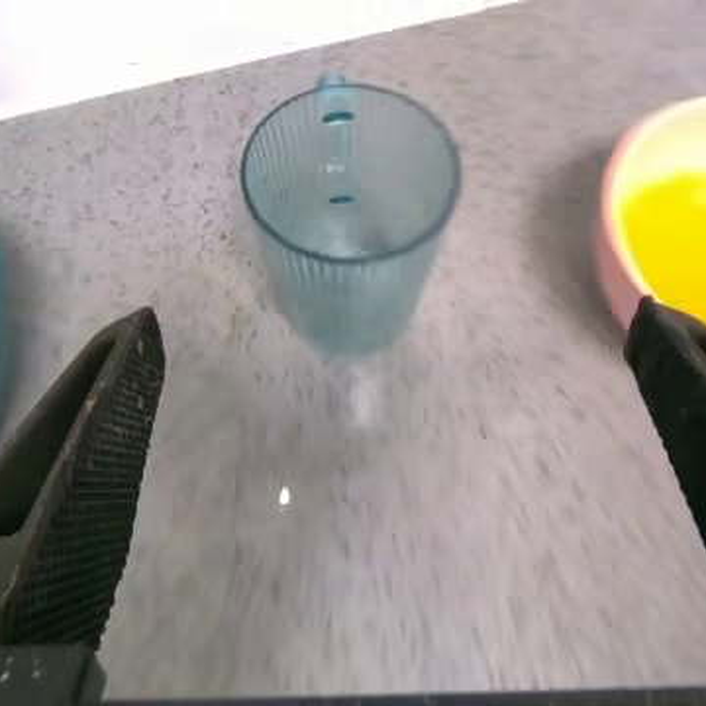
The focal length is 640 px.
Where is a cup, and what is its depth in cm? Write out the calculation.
Pixel: (353, 136)
Edge pixels: (242, 177), (435, 251)
Size in the image = √((435 - 242)² + (251 - 177)²) = 207 px
Physical size ≈ 8.0 cm
Distance from the camera = focal length × physical size / size in the image = 640 × 8.0 / 207 = 24.7 cm
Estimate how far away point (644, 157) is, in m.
0.30
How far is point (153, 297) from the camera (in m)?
0.34
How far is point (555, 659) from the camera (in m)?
0.27
